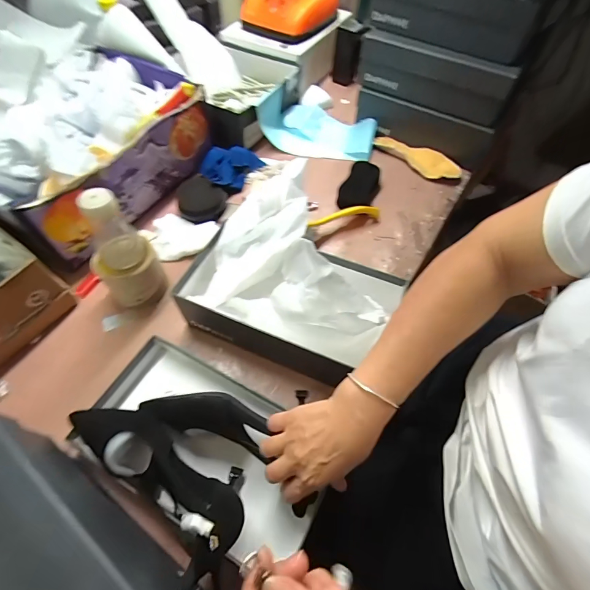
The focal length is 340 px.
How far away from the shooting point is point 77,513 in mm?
262

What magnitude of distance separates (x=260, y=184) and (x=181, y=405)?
1.469 feet

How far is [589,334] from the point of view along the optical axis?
22.3 cm

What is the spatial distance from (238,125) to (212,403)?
562 millimetres

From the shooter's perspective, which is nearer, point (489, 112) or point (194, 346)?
point (194, 346)

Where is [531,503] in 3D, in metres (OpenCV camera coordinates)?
(0.169, 0.149, 0.246)

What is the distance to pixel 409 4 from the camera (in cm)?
61.8

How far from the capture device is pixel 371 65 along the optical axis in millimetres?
718

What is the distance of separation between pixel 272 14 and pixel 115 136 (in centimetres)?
47.1

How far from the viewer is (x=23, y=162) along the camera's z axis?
0.517 meters

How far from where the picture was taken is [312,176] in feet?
2.439

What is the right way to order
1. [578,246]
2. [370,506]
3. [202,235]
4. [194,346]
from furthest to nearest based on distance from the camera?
1. [202,235]
2. [194,346]
3. [370,506]
4. [578,246]

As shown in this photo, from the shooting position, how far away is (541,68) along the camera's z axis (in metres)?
0.819

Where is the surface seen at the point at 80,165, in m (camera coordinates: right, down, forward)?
(-0.338, -0.203, 0.542)

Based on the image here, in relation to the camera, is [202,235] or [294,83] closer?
[202,235]

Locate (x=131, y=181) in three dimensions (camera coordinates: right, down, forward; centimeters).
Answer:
(-28.3, -19.7, 59.6)

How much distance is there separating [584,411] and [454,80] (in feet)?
2.145

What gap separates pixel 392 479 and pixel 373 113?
725 millimetres

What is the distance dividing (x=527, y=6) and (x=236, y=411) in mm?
774

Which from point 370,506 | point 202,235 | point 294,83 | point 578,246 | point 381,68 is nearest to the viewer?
point 578,246

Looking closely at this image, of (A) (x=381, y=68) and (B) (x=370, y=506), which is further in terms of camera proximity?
(A) (x=381, y=68)

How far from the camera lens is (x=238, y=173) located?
688mm

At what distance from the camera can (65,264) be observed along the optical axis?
0.571m
